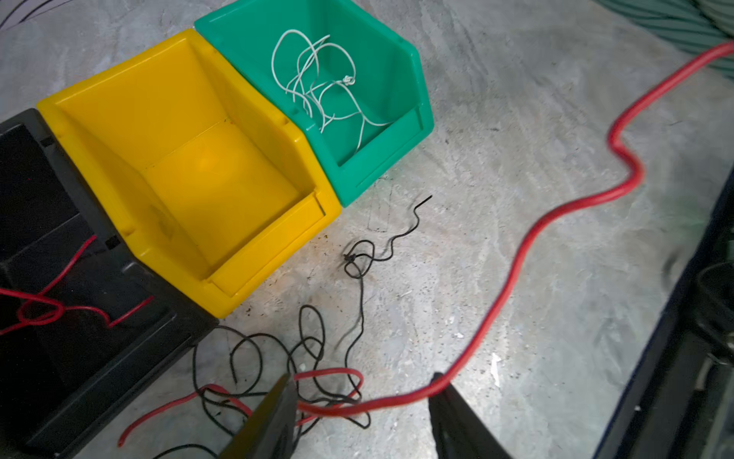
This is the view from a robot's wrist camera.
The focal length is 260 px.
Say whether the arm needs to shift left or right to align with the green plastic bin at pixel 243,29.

Left

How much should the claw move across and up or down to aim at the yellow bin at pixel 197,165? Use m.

Left by 0.157 m, up by 0.033 m

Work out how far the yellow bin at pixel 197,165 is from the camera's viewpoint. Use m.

0.252 m

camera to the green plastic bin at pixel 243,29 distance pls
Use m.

0.229 m

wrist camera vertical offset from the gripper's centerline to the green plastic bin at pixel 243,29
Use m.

Up by 0.139 m

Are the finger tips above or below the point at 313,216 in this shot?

Below

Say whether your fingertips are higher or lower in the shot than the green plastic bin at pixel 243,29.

Lower

